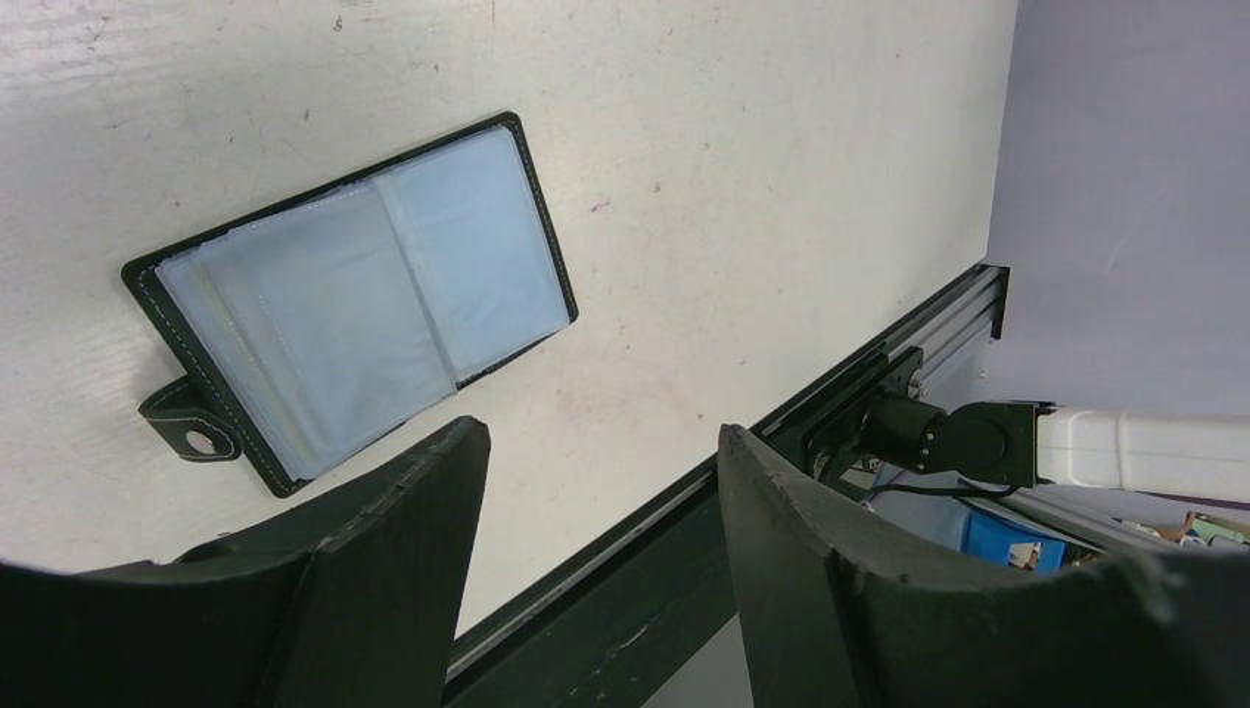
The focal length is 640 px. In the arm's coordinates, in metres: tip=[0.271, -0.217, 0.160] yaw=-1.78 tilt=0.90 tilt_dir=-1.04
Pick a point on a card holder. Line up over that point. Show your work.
Card holder: pixel (357, 298)
Spot straight below the gripper: (366, 318)
Offset right in the image ≈ -0.003 m
Offset up in the image ≈ 0.008 m
Image right, in the arm's axes = (cos(yaw), sin(yaw)) = (cos(-1.78), sin(-1.78)) = (-0.208, -0.978)
Image up, in the arm's axes = (-sin(yaw), cos(yaw)) = (0.978, -0.208)
Move = offset right * image right + offset up * image up = -0.003 * (-0.208, -0.978) + 0.008 * (0.978, -0.208) = (0.008, 0.001) m
Target = tip + move = (0.271, -0.217) + (0.008, 0.001) = (0.279, -0.216) m
Distance to move = sqrt(0.008^2 + 0.001^2) = 0.008 m
Lined up already (within 0.02 m)? 0.008 < 0.02, so yes
